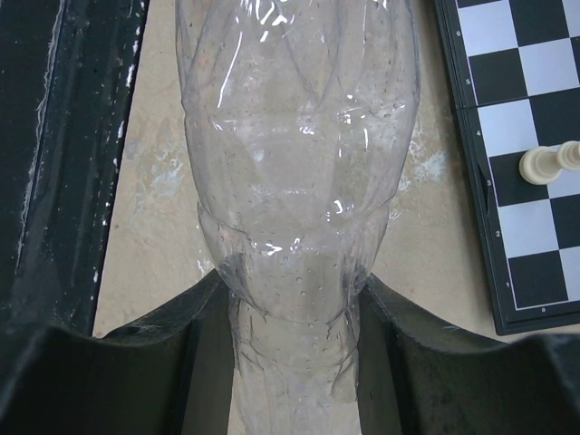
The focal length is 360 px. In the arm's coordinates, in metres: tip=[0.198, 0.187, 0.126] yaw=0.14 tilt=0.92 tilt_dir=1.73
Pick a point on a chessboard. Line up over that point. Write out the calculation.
Chessboard: pixel (512, 50)
Spot straight below the gripper: (299, 254)
Offset right in the image ~ 0.149 m
Offset up in the image ~ 0.143 m
Image right, in the arm's axes = (cos(yaw), sin(yaw)) = (cos(0.14), sin(0.14)) = (0.990, 0.140)
Image up, in the arm's axes = (-sin(yaw), cos(yaw)) = (-0.140, 0.990)
Move = offset right * image right + offset up * image up = 0.149 * (0.990, 0.140) + 0.143 * (-0.140, 0.990) = (0.127, 0.162) m
Target = tip + move = (0.198, 0.187) + (0.127, 0.162) = (0.325, 0.349) m
Distance to move = sqrt(0.127**2 + 0.162**2) = 0.206 m
Lined up before the move (within 0.02 m)? 0.206 >= 0.02, so no
